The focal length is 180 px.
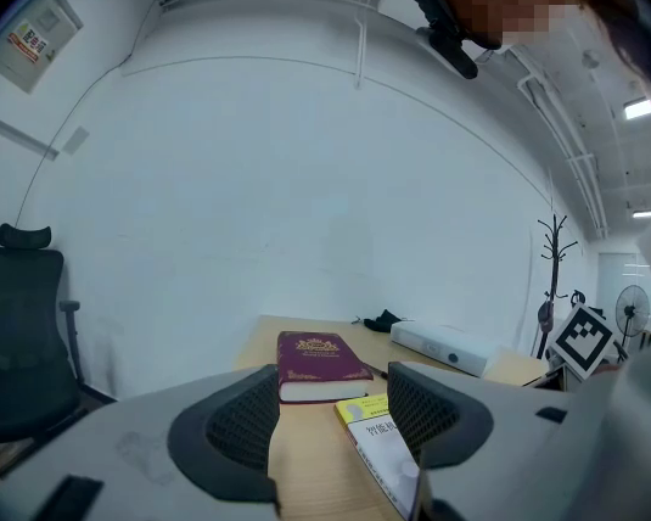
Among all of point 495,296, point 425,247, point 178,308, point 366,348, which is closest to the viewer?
point 366,348

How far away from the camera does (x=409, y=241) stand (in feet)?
2.803

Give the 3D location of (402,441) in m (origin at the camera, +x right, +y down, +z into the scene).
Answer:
(0.094, 0.224, 0.157)

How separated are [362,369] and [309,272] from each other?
0.504m

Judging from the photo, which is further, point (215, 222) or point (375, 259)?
point (375, 259)

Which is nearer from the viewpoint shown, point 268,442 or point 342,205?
point 268,442

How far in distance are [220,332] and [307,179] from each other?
29.31 inches

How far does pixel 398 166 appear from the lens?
0.854 m

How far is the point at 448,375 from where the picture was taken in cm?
6.0

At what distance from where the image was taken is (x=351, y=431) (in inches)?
6.98

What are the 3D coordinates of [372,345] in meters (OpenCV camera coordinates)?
(0.150, 0.267, 0.534)

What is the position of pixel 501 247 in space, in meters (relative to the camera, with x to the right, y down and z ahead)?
(1.276, -0.118, 1.023)

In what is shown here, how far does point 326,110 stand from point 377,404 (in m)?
1.124

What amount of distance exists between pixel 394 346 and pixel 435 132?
123.2 cm

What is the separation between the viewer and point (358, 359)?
33.4 centimetres

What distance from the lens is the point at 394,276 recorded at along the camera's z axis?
83.5cm

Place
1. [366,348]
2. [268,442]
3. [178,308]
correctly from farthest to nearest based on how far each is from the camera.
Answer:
[178,308] > [366,348] > [268,442]

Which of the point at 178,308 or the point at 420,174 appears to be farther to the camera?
the point at 420,174

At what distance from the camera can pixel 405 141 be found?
0.869 metres

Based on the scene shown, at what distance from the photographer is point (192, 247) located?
0.666 metres

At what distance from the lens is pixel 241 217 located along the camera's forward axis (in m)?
0.709

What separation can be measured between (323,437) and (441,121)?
1.573 meters

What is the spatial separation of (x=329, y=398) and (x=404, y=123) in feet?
4.144
